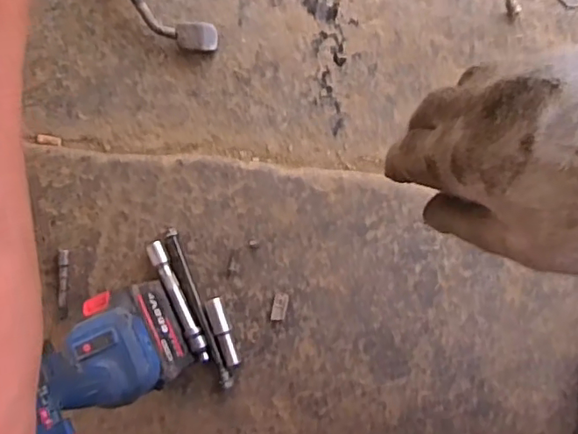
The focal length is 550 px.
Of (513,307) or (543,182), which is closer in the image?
(543,182)

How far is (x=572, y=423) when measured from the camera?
1.914ft

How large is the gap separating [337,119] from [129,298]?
309 mm

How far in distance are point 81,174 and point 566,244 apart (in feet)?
1.968

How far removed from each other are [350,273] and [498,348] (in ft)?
0.596

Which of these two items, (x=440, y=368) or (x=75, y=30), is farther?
(x=75, y=30)

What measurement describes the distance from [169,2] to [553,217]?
23.77 inches

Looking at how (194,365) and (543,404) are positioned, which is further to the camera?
(194,365)

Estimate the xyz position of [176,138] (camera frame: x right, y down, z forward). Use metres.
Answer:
(-0.139, -0.098, 0.689)

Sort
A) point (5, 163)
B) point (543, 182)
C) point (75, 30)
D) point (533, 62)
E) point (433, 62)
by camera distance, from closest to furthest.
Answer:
1. point (543, 182)
2. point (533, 62)
3. point (5, 163)
4. point (433, 62)
5. point (75, 30)

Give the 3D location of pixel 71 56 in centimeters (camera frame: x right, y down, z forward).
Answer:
(-27.6, -20.4, 71.4)

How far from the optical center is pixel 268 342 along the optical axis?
2.095ft

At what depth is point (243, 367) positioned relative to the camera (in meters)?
0.644

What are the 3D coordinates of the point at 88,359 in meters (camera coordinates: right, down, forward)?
(-0.192, 0.137, 0.537)

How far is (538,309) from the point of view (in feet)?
1.945

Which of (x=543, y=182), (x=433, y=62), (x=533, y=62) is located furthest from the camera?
(x=433, y=62)

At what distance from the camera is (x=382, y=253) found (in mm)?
622

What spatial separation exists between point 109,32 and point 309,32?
10.09 inches

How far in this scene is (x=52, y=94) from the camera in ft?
2.348

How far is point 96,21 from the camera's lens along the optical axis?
0.709 metres

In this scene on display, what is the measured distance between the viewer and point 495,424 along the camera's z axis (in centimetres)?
60.0

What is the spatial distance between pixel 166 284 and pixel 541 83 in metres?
0.511

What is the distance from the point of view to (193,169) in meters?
0.661
